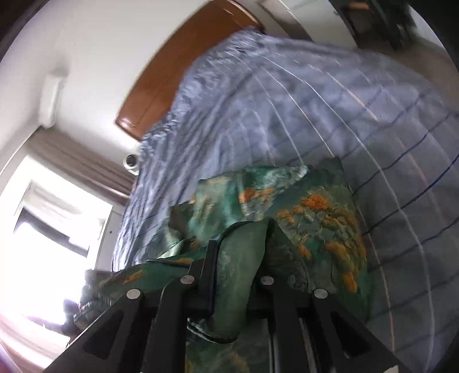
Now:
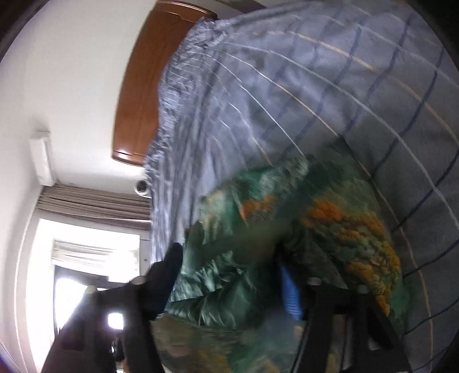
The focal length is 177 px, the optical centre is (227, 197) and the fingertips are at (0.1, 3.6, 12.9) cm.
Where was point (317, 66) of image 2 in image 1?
[337, 106]
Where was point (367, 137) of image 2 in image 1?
[357, 165]
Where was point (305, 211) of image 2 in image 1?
[300, 200]
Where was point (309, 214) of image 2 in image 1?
[302, 202]
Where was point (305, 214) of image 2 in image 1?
[298, 202]
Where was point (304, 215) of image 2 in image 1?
[298, 203]
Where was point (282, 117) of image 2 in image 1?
[296, 135]
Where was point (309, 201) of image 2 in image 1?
[304, 193]
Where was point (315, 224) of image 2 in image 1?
[305, 210]
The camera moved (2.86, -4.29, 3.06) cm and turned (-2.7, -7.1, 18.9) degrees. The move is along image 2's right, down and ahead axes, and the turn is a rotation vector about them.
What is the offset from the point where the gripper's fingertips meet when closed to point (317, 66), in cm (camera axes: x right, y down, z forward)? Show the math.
In image 1: (337, 106)
Lens distortion: too large to triangulate
Estimated depth ≈ 15.4 cm
Right of the camera ≈ 11.3 cm
Down from the camera ≈ -16.4 cm
Offset = (right, down, depth) - fingertips = (11.3, -16.4, 15.4) - (0.1, 3.6, 12.9) = (11.2, -20.0, 2.5) cm
Is that point where the fingertips would close? no
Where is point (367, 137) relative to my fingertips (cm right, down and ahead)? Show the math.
In image 1: (357, 165)
Lens distortion: too large to triangulate
Estimated depth ≈ 11.1 cm
Right of the camera ≈ 12.2 cm
Down from the camera ≈ -5.2 cm
Offset = (right, down, depth) - fingertips = (12.2, -5.2, 11.1) - (0.1, 3.6, 12.9) = (12.1, -8.8, -1.8) cm
Is that point where the fingertips would close? no
